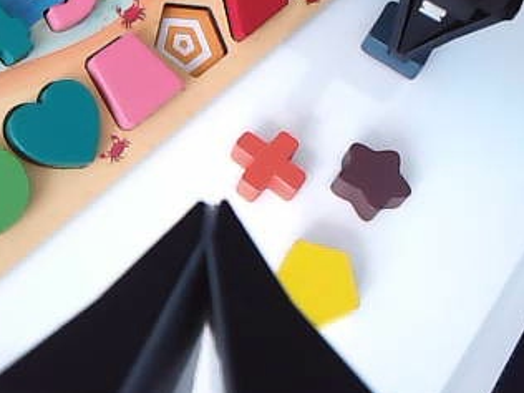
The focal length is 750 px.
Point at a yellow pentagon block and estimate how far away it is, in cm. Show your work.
Location: (319, 282)
Edges: (296, 240), (346, 315)
Span in the image = √((346 − 296)² + (315 − 240)²) = 90 px
Physical span ≈ 4.0 cm
Distance from the camera = focal length × physical span ÷ span in the image = 750 × 4.0 ÷ 90 = 33.3 cm
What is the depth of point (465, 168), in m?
0.407
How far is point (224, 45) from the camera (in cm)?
38.2
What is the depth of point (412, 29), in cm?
32.1
